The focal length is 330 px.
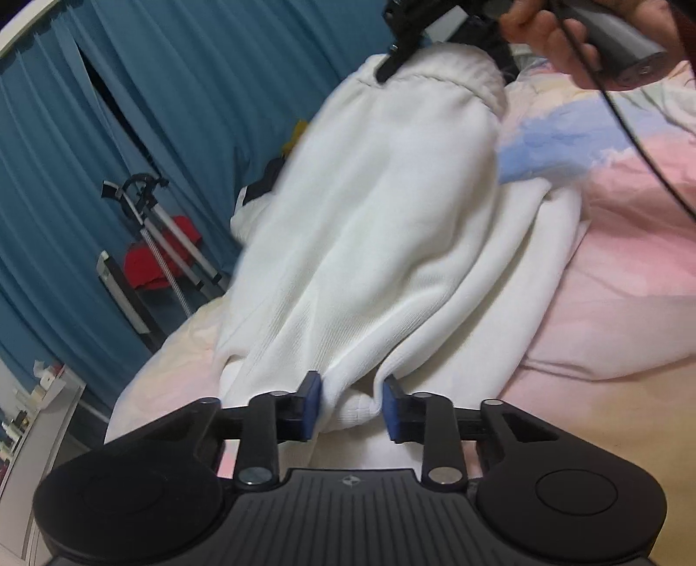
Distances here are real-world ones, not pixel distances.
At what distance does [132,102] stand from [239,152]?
2.045ft

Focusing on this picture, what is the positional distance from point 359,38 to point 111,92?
131.6 centimetres

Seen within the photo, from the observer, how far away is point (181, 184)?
131.2 cm

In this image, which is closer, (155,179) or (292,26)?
(155,179)

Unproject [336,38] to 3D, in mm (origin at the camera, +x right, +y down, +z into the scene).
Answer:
(-85, -1398, 1349)

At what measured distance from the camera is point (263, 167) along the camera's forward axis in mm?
1447

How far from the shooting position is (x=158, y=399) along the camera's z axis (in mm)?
426

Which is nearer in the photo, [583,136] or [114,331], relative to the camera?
[583,136]

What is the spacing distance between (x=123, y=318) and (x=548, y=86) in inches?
74.20

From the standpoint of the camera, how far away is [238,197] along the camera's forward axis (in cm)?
141.4

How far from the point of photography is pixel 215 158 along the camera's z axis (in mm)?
1341

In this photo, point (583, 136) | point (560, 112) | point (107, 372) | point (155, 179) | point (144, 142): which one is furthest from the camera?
point (107, 372)

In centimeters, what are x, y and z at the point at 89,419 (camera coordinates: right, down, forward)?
(-142.7, 63.1, 130.2)

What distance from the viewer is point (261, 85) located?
1309 millimetres

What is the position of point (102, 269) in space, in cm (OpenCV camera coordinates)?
(-92.6, -12.5, 97.1)

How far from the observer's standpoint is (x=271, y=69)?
1297mm

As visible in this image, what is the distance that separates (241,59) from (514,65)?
4.099 feet

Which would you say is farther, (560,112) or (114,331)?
(114,331)

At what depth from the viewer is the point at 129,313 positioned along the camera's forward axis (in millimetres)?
1072

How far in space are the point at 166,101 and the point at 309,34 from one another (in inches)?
31.42

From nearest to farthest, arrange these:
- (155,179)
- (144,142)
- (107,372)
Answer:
(155,179) < (144,142) < (107,372)

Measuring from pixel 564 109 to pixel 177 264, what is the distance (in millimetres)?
1461

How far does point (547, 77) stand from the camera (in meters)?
0.646
